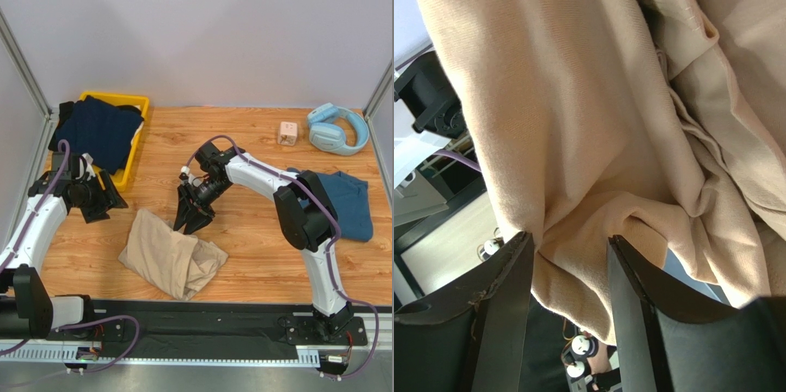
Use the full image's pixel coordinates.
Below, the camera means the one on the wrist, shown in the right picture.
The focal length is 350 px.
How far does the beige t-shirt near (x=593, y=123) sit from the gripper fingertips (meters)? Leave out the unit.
0.049

